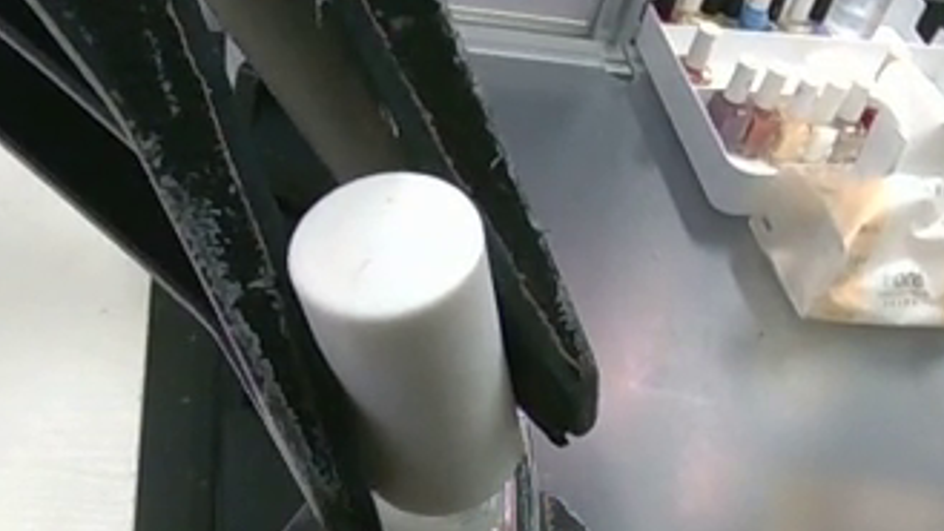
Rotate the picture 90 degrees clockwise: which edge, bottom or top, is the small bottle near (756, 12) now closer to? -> bottom
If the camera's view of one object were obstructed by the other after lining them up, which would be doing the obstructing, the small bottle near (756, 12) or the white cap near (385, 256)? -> the white cap
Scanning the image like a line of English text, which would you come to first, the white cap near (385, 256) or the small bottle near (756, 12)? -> the white cap
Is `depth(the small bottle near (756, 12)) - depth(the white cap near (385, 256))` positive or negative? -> positive
